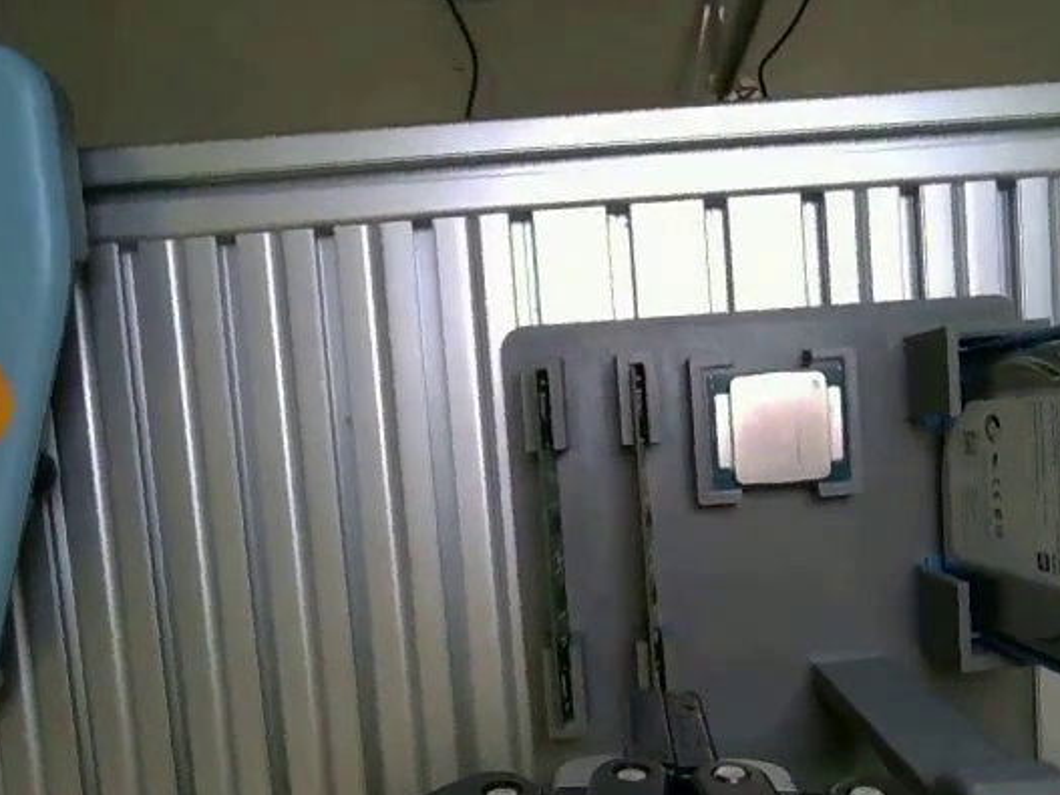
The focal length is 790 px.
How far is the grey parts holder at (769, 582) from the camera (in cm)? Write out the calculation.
True size ≈ 17.2 cm
Opposite edges: (519, 566), (938, 537)
Size in pixels = √((938 − 519)² + (566 − 537)²) = 420 px
Distance = focal length × true size / size in pixels = 790 × 17.2 / 420 = 32.4 cm
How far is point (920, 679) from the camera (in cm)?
32.4
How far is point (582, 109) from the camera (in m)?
1.151
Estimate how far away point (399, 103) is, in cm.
115.9
